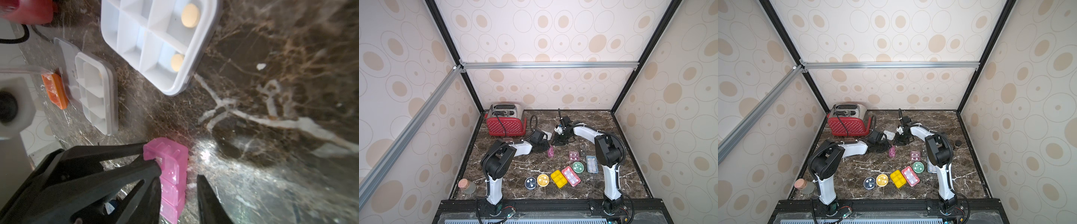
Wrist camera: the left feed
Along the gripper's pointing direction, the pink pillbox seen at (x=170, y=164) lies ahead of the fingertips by 0.015 metres.
